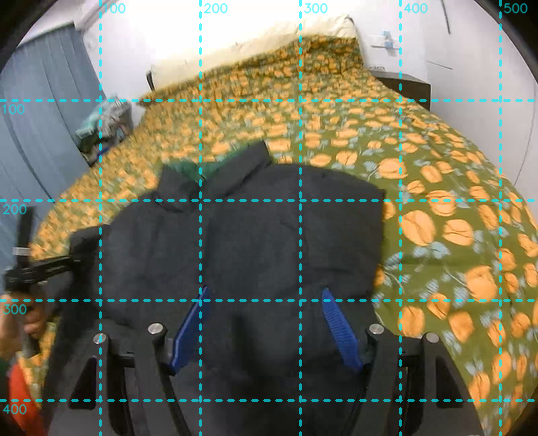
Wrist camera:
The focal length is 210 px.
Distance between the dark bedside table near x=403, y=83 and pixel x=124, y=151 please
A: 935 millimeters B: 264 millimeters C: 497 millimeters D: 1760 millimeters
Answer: D
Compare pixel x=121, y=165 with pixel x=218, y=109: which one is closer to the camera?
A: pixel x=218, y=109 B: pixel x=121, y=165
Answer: B
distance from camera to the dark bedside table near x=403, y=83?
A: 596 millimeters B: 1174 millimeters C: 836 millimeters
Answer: C
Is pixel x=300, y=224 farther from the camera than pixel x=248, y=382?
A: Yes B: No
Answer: A
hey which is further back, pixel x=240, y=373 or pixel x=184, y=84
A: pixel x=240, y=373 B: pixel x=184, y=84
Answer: B
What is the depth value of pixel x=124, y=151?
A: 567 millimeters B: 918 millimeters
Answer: B
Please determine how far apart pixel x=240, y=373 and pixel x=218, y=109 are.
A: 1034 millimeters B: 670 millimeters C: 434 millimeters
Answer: A
